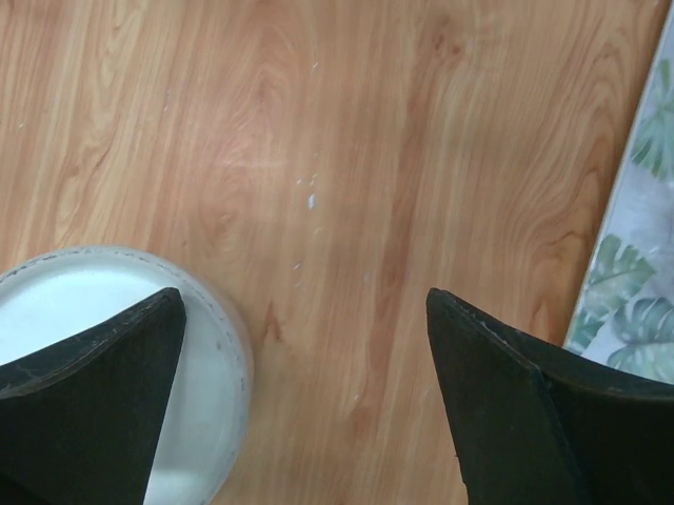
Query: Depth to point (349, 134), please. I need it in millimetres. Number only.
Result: 264
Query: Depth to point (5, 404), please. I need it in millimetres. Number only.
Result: 61
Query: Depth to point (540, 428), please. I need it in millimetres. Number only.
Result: 81
